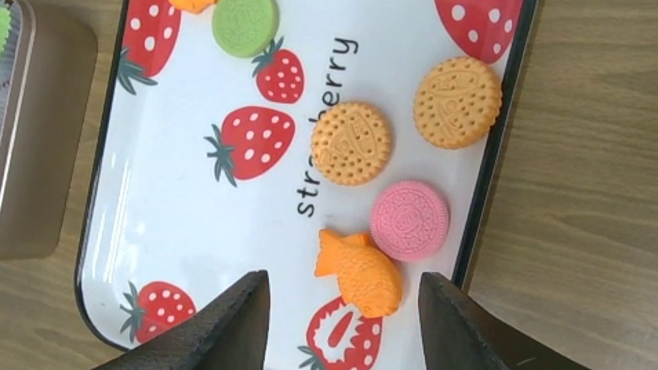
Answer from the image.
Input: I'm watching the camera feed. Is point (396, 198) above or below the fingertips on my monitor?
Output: Above
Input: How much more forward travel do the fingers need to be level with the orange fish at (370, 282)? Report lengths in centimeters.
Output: 8.8 centimeters
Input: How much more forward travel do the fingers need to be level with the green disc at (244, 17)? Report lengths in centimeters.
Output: 23.7 centimeters
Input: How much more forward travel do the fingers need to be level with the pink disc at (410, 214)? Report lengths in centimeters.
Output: 11.7 centimeters
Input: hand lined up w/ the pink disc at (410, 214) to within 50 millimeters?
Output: Nope
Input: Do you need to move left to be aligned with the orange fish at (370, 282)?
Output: Nope
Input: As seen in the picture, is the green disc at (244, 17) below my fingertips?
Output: Nope
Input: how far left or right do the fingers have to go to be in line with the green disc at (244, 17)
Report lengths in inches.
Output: Left by 2.3 inches
